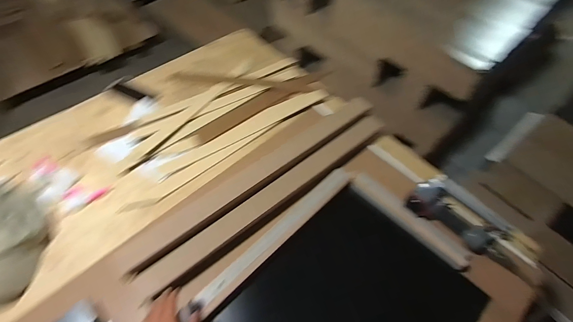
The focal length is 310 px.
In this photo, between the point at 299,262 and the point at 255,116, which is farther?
the point at 255,116

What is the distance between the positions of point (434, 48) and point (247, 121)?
2.764ft

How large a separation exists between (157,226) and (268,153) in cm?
33.7

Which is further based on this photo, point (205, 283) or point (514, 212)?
point (514, 212)

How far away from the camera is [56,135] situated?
943 millimetres

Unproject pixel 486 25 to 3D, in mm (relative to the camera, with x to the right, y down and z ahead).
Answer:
(804, -545, 1228)

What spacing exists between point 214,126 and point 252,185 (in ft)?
0.809

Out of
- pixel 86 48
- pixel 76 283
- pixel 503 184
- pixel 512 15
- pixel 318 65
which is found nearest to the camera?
pixel 76 283

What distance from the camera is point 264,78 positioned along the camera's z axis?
1059 mm

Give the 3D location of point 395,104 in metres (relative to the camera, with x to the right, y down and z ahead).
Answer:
(0.512, -0.267, 1.430)

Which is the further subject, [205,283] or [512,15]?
[512,15]

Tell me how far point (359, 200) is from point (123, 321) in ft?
1.994

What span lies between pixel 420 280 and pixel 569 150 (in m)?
0.804

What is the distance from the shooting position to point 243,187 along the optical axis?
32.80 inches

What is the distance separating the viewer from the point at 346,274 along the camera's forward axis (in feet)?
2.633

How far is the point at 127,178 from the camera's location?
0.854 m

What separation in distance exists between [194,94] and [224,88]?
0.104 meters

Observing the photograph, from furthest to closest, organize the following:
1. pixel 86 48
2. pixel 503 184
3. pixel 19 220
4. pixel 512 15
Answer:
pixel 86 48
pixel 503 184
pixel 512 15
pixel 19 220

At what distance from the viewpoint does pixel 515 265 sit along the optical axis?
0.691m

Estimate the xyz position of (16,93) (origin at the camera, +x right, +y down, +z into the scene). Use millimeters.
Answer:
(-1540, -384, 1745)

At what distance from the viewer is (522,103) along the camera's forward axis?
1.768m

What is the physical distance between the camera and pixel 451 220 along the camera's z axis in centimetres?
74.1

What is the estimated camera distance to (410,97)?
1362mm
